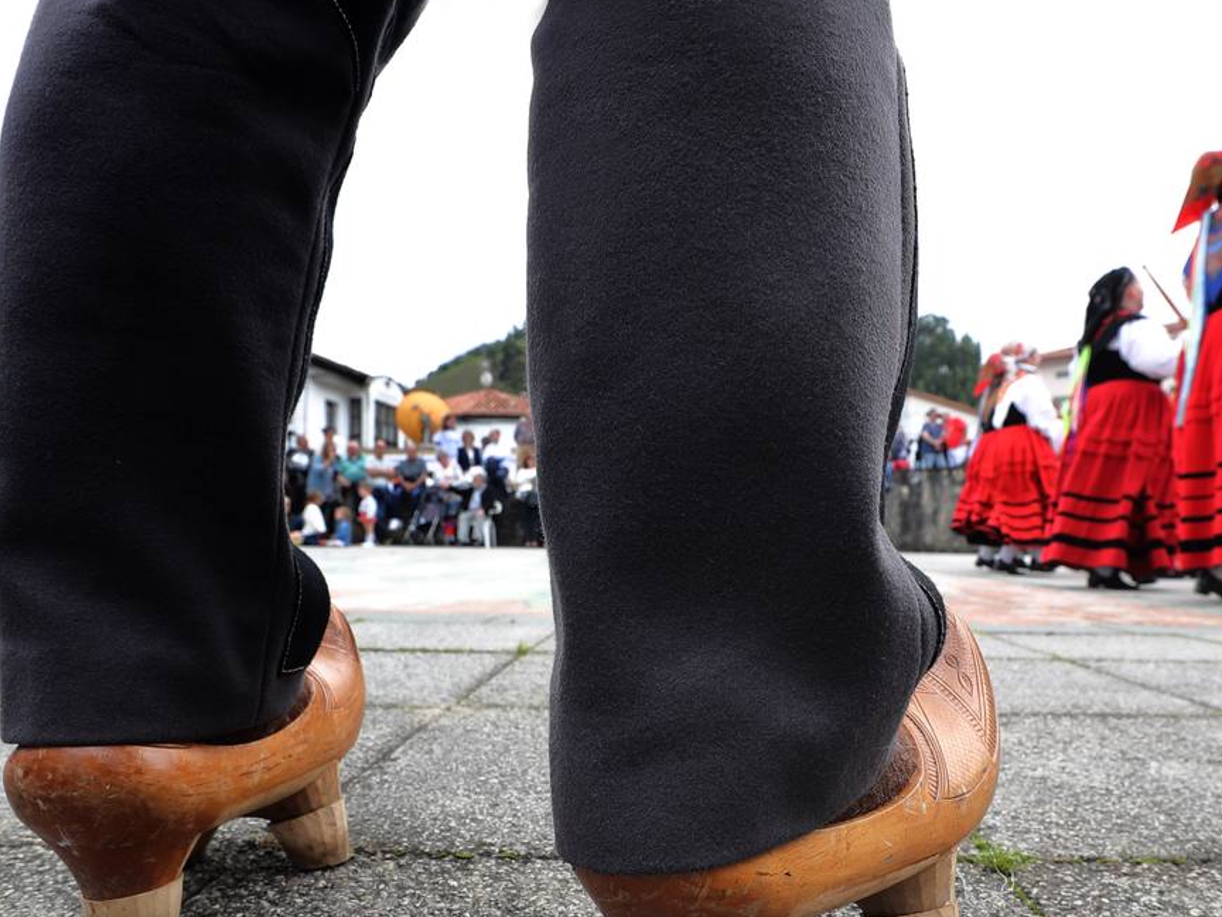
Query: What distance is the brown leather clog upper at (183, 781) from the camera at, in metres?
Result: The brown leather clog upper at (183, 781) sits about 0.595 metres away.
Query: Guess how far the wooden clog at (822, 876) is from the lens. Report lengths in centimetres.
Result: 54.0 centimetres, roughly.
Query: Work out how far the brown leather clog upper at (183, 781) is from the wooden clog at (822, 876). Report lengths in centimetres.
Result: It's about 33.2 centimetres.
